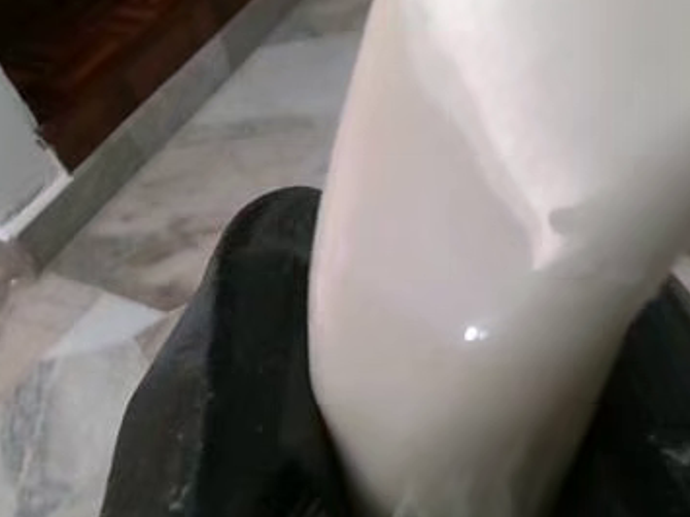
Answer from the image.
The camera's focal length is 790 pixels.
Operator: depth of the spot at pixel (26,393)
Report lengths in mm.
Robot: The spot at pixel (26,393) sits about 1116 millimetres away.
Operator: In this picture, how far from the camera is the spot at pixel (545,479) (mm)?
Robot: 68 millimetres from the camera.
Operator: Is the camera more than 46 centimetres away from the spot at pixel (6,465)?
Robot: yes
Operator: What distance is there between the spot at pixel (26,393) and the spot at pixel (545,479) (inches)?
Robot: 45.7 inches or so.
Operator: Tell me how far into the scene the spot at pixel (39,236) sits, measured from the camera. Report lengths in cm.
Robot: I'd estimate 126.3 centimetres.
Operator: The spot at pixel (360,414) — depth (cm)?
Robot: Close to 6.3 centimetres.
